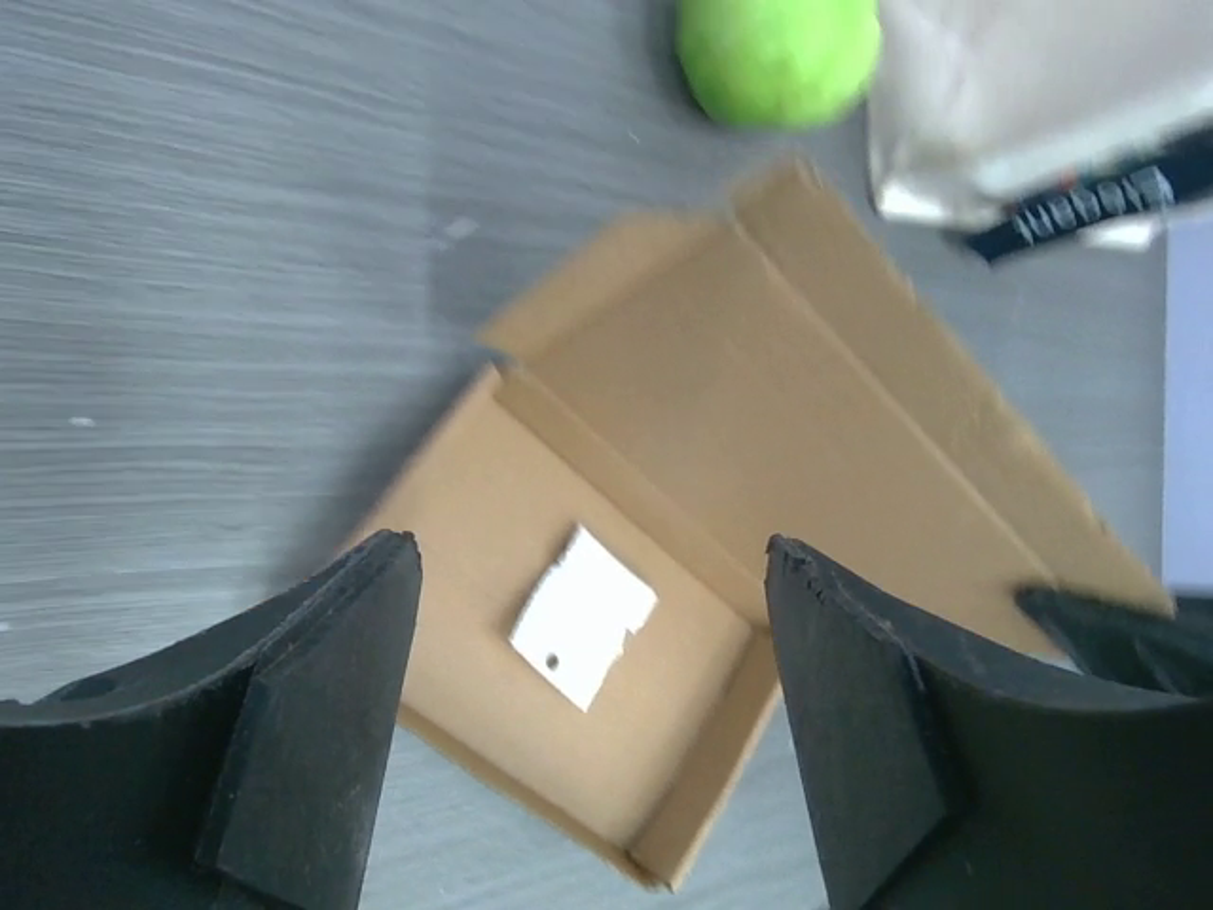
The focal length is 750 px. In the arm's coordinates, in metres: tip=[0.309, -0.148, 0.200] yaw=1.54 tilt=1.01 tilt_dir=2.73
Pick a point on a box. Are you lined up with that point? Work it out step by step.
Box: pixel (723, 380)
Going straight down, the gripper lands at: (366, 515)
Gap right in the picture ≈ 0.087 m
Gap up in the picture ≈ 0.047 m
Picture right, in the arm's axes = (cos(yaw), sin(yaw)) = (cos(1.54), sin(1.54)) = (0.031, 1.000)
Picture up, in the arm's axes = (-sin(yaw), cos(yaw)) = (-1.000, 0.031)
Move = gap right * picture right + gap up * picture up = 0.087 * (0.031, 1.000) + 0.047 * (-1.000, 0.031) = (-0.044, 0.088) m
Goal = tip + move = (0.309, -0.148) + (-0.044, 0.088) = (0.265, -0.060) m
Distance to move = sqrt((-0.044)^2 + 0.088^2) = 0.098 m
Lined up (within 0.02 m)? 0.098 >= 0.02, so no
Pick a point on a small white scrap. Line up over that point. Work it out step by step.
Small white scrap: pixel (579, 617)
Going straight down, the gripper lands at: (366, 515)
Gap right in the picture ≈ 0.098 m
Gap up in the picture ≈ -0.050 m
Picture right, in the arm's axes = (cos(yaw), sin(yaw)) = (cos(1.54), sin(1.54)) = (0.031, 1.000)
Picture up, in the arm's axes = (-sin(yaw), cos(yaw)) = (-1.000, 0.031)
Move = gap right * picture right + gap up * picture up = 0.098 * (0.031, 1.000) + (-0.050) * (-1.000, 0.031) = (0.053, 0.096) m
Goal = tip + move = (0.309, -0.148) + (0.053, 0.096) = (0.362, -0.052) m
Distance to move = sqrt(0.053^2 + 0.096^2) = 0.110 m
Lined up already (within 0.02 m)? 0.110 >= 0.02, so no
